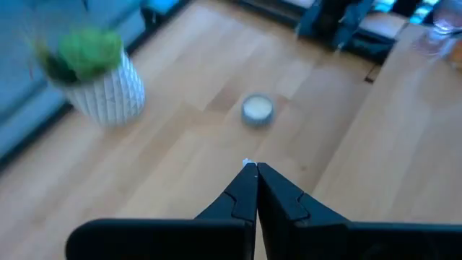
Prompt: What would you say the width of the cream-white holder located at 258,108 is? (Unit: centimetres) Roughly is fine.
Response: 6 cm

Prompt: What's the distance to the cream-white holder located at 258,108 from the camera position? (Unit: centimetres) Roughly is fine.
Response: 45 cm

